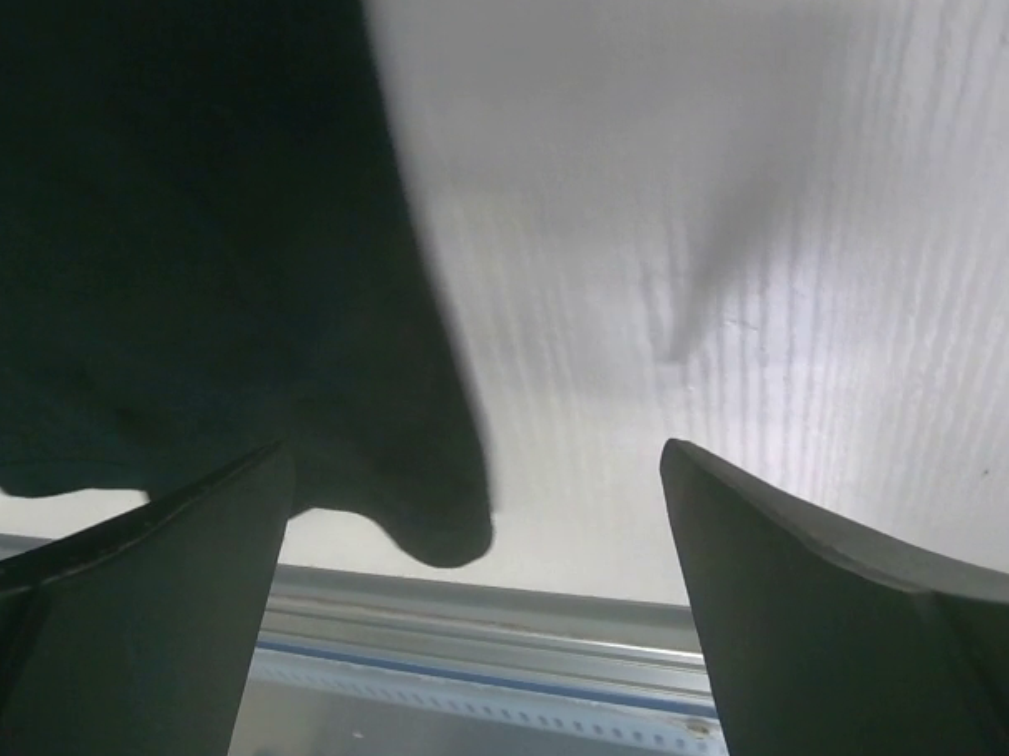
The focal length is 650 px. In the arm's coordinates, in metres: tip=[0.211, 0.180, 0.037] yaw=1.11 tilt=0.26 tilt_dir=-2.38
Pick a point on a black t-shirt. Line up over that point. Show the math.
Black t-shirt: at (187, 283)
Where the gripper would land: (499, 372)
Offset right in the image ≈ -0.078 m
Offset up in the image ≈ 0.020 m
Image right, in the arm's axes = (cos(yaw), sin(yaw)) = (cos(1.11), sin(1.11)) = (0.445, 0.896)
Image up, in the arm's axes = (-sin(yaw), cos(yaw)) = (-0.896, 0.445)
Move = offset right · image right + offset up · image up = -0.078 · (0.445, 0.896) + 0.020 · (-0.896, 0.445) = (-0.053, -0.061) m
Goal = tip + move = (0.211, 0.180) + (-0.053, -0.061) = (0.158, 0.119) m
Length of the move = √((-0.053)² + (-0.061)²) = 0.081 m
Lined up to begin with (within 0.02 m)? 0.081 ≥ 0.02, so no
